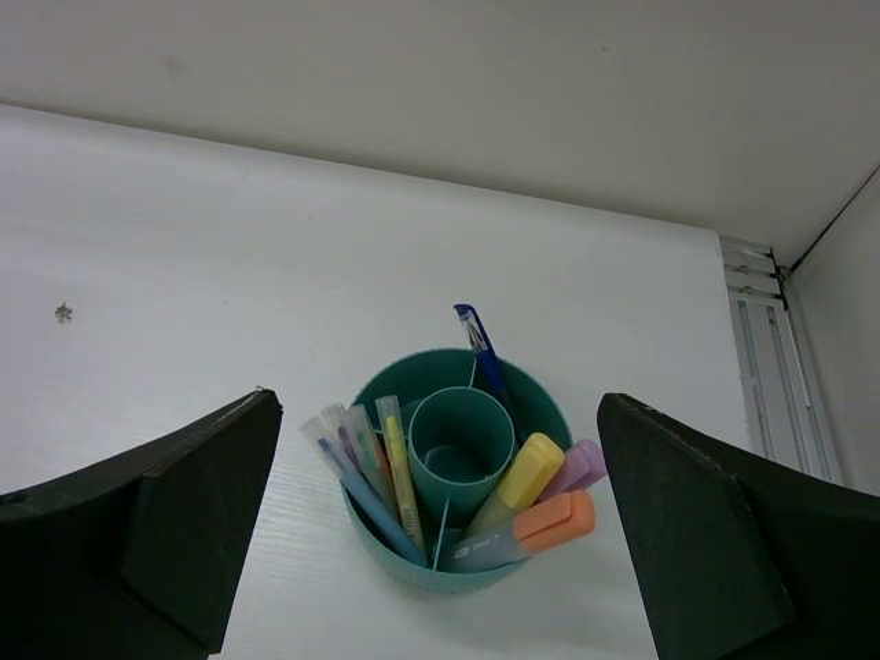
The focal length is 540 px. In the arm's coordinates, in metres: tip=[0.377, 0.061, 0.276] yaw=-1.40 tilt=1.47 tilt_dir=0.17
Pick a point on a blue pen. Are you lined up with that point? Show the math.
Blue pen: pixel (312, 429)
Where the gripper would land if it went straight down: (412, 566)
Gap right in the image ~ -0.061 m
Gap up in the image ~ 0.062 m
Image right, in the arm's axes = (cos(yaw), sin(yaw)) = (cos(-1.40), sin(-1.40)) = (0.170, -0.985)
Image up, in the arm's axes = (-sin(yaw), cos(yaw)) = (0.985, 0.170)
Move = gap right * image right + gap up * image up = -0.061 * (0.170, -0.985) + 0.062 * (0.985, 0.170) = (0.051, 0.071) m
Goal = tip + move = (0.377, 0.061) + (0.051, 0.071) = (0.428, 0.132) m
Length of the move = sqrt(0.051**2 + 0.071**2) = 0.087 m
Lined up (within 0.02 m)? 0.087 >= 0.02, so no
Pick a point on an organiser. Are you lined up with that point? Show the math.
Organiser: pixel (447, 399)
Where the gripper would land if it went straight down: (412, 566)
Gap right in the image ~ 0.018 m
Gap up in the image ~ 0.090 m
Image right, in the arm's axes = (cos(yaw), sin(yaw)) = (cos(-1.40), sin(-1.40)) = (0.170, -0.985)
Image up, in the arm's axes = (-sin(yaw), cos(yaw)) = (0.985, 0.170)
Move = gap right * image right + gap up * image up = 0.018 * (0.170, -0.985) + 0.090 * (0.985, 0.170) = (0.092, -0.002) m
Goal = tip + move = (0.377, 0.061) + (0.092, -0.002) = (0.469, 0.059) m
Length of the move = sqrt(0.092**2 + (-0.002)**2) = 0.092 m
Lined up (within 0.02 m)? 0.092 >= 0.02, so no
